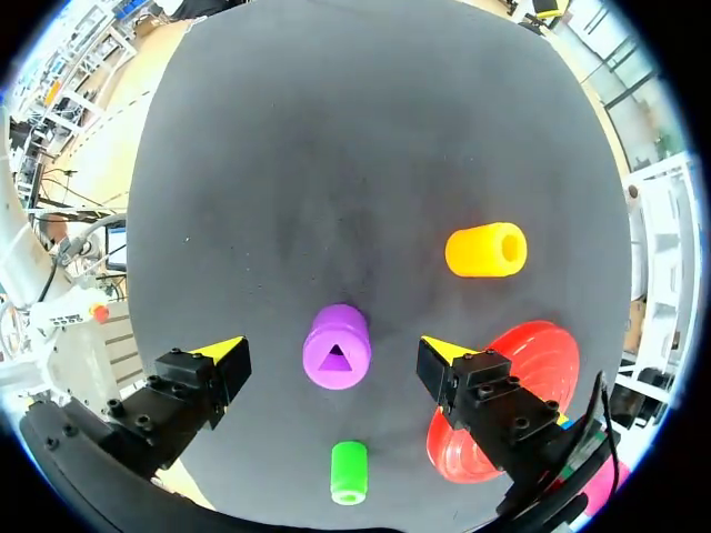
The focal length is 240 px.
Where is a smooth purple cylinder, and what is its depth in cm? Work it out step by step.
Pixel: (337, 347)
Endpoints: (303, 347), (369, 347)
Span in the image = 369 - 303 = 66 px
Physical span: about 2.7 cm
Depth = focal length * physical span / span in the image = 240 * 2.7 / 66 = 9.8 cm
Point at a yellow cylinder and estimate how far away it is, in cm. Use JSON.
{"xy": [492, 250], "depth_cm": 9.5}
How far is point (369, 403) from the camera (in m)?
0.141
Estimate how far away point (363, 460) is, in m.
0.124
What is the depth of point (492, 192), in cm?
14.2
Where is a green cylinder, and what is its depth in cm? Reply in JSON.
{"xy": [349, 455], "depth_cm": 12.6}
